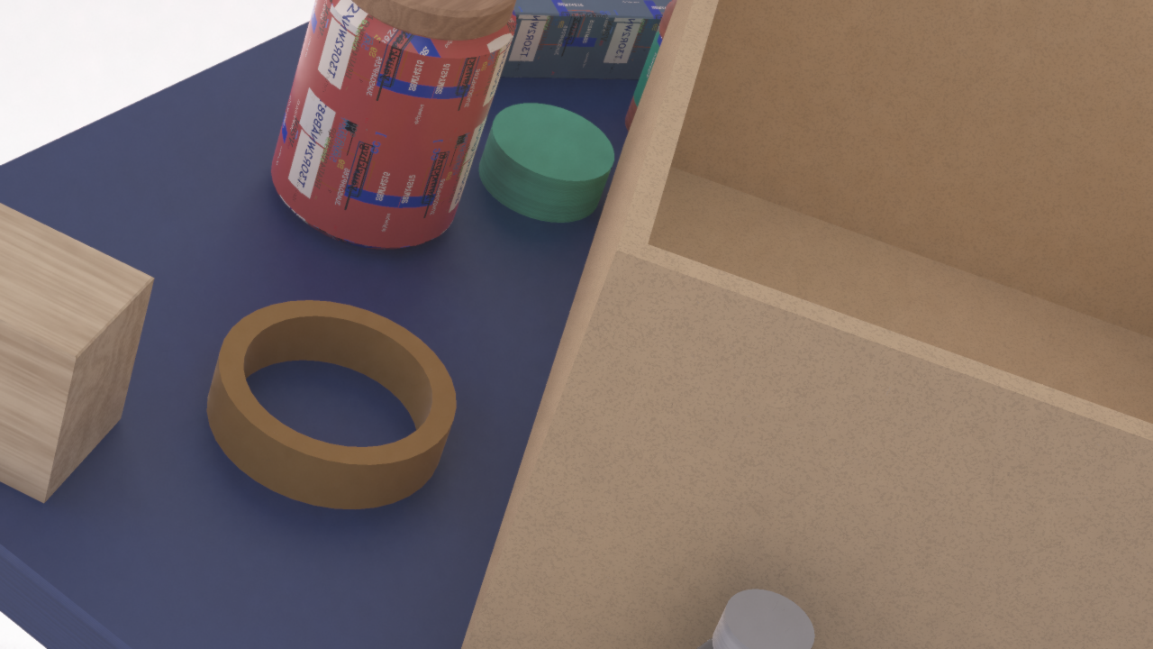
### Say the depth of the spot at (32,34). (Unit: cm) Digits only.
263.8

### Find the distance between the cylinder at pixel (546,162) and the camera. (Unit: cm) Digits only.
115.0

### How far does the spot at (912,221) lie from the point of view of this shot? (Unit: cm) Digits only.
120.9

